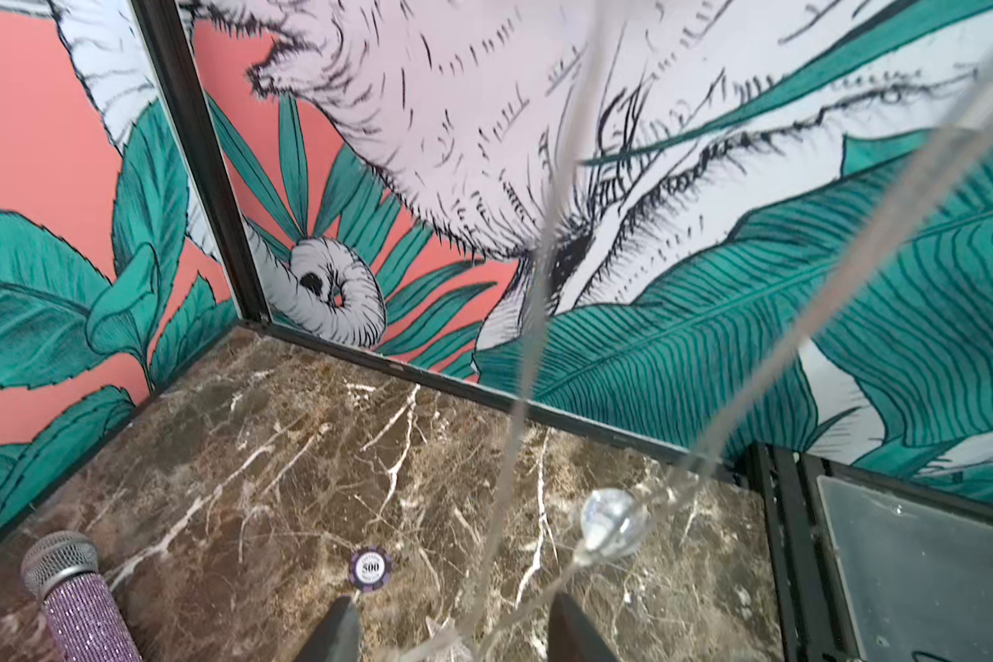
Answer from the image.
The gripper's remaining advance to be level with the purple chip near (369, 568) is 22.2cm.
The lateral offset of the purple chip near (369, 568) from the gripper fingertips is 7.6cm left.
